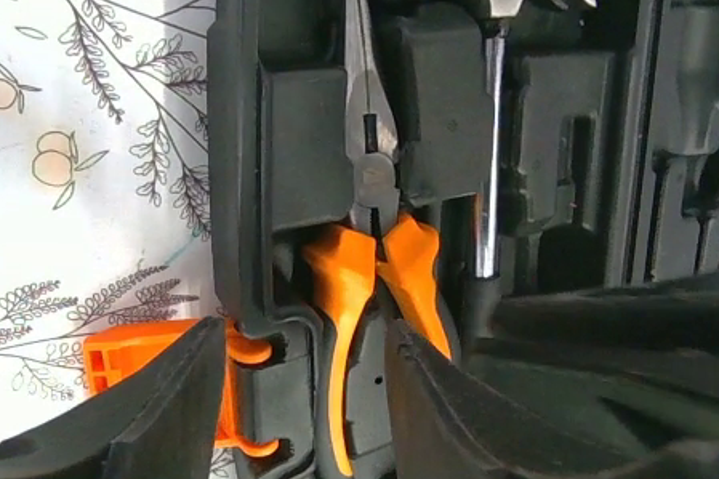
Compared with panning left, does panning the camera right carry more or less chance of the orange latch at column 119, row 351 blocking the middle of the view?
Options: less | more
less
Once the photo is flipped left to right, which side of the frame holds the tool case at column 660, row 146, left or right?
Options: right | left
left
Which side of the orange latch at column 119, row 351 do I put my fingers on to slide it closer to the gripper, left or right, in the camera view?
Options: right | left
left
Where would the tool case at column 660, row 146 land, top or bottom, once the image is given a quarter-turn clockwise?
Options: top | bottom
bottom
